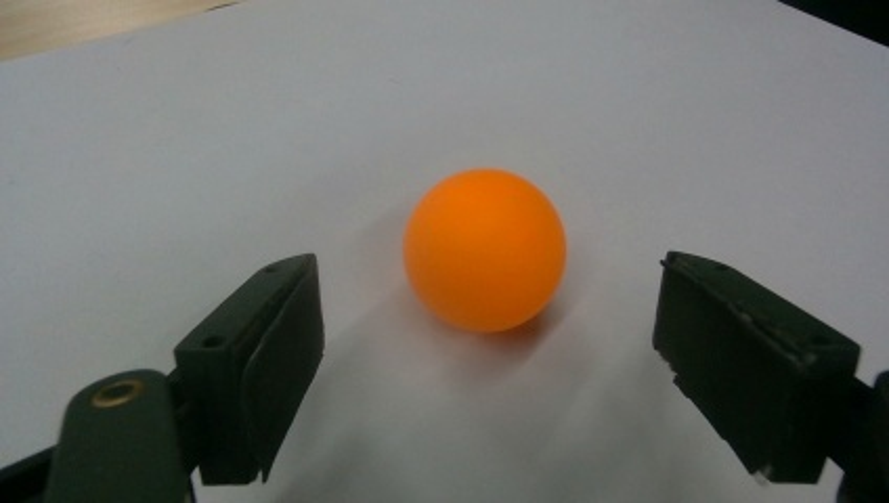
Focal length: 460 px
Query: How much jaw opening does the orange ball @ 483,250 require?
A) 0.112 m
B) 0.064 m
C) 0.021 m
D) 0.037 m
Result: D) 0.037 m
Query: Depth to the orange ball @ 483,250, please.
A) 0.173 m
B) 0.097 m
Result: B) 0.097 m
